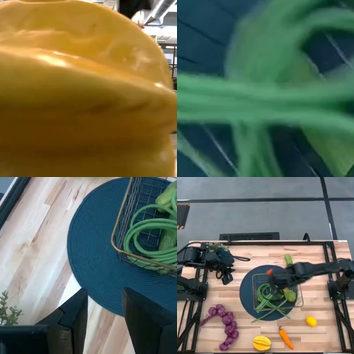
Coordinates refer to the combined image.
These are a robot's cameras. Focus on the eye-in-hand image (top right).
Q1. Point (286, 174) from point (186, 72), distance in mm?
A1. 121 mm.

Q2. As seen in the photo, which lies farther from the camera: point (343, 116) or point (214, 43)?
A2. Point (214, 43).

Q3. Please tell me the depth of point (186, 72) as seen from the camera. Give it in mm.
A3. 347 mm.

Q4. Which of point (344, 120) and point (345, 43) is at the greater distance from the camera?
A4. Point (345, 43).

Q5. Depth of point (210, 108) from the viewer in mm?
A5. 229 mm.

